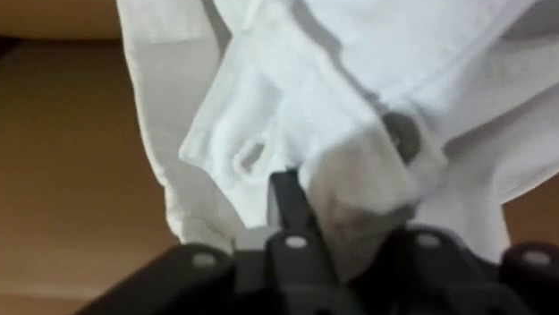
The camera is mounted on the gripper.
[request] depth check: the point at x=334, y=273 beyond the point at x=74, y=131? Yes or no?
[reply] No
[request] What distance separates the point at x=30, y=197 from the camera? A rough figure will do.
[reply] It's 0.96 metres away.
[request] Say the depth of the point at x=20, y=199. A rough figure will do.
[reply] I'd say 0.96 metres.
